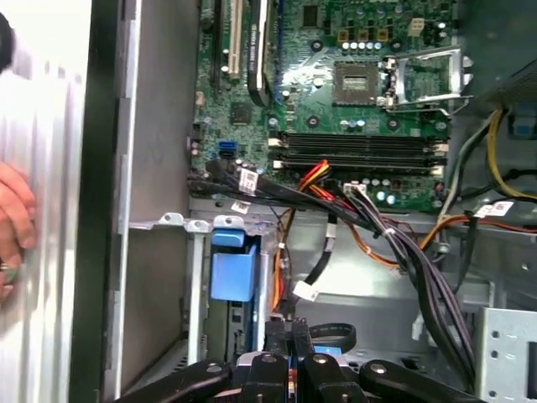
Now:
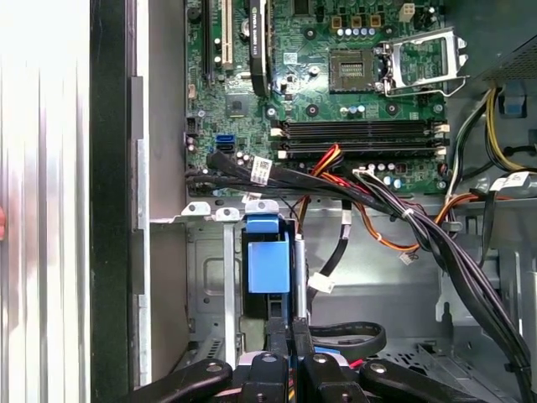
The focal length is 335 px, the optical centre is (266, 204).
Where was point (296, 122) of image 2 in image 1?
[296, 133]
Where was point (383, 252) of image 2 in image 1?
[375, 264]
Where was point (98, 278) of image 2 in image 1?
[80, 274]
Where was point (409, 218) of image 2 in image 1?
[388, 238]
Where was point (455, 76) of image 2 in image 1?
[458, 95]
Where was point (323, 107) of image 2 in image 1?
[324, 119]
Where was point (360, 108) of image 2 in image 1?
[359, 122]
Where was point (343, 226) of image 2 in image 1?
[327, 239]
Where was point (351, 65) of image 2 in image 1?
[355, 79]
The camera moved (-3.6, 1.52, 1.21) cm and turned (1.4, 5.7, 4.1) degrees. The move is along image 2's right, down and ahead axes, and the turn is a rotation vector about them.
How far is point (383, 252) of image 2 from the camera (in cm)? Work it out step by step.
Same point in image 1: (375, 264)
Lens distortion: small
With the camera's turn undone = (375, 264) rotated by (-1.4, -5.7, -4.1) degrees = (344, 264)
Parallax in x = 344 - 383 = -39 px
Pixels from centre = 344 - 266 = 78 px
Depth = (focal length * move right - pixels from centre * move ahead) / parallax = (335 * (-3.6) - 78 * 1.21) / (-39) = (-1206 - 94.38) / (-39) = -1300.38 / (-39) = 33.3 cm
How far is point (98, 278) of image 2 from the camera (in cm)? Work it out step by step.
Same point in image 1: (80, 274)
Lens distortion: small
With the camera's turn undone = (80, 274) rotated by (-1.4, -5.7, -4.1) degrees = (39, 303)
Parallax in x = 39 - 98 = -59 px
Pixels from centre = 39 - 266 = -227 px
Depth = (focal length * move right - pixels from centre * move ahead) / parallax = (335 * (-3.6) - (-227) * 1.21) / (-59) = (-1206 - (-274.67)) / (-59) = -931.33 / (-59) = 15.8 cm
